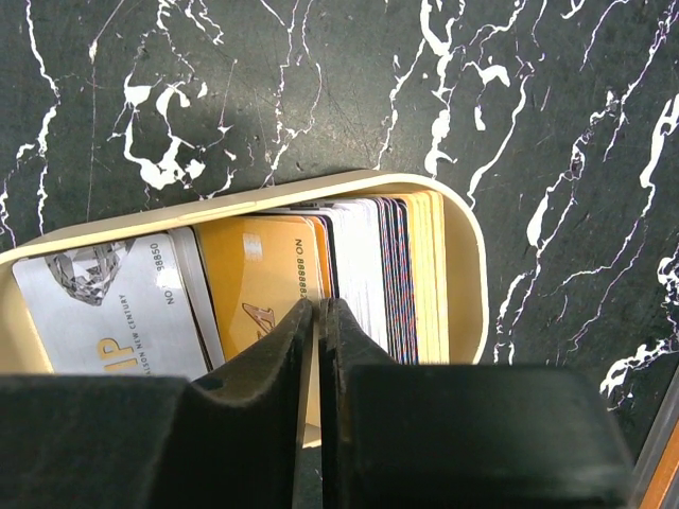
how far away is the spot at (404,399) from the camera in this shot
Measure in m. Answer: About 0.034 m
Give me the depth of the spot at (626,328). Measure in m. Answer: About 0.253 m
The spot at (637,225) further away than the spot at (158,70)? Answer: Yes
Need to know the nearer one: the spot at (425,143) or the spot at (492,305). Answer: The spot at (425,143)
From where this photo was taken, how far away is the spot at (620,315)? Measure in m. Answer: About 0.249 m
